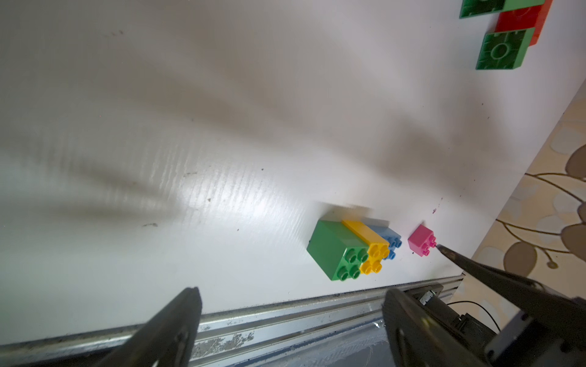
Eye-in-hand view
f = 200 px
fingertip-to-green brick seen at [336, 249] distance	80 mm
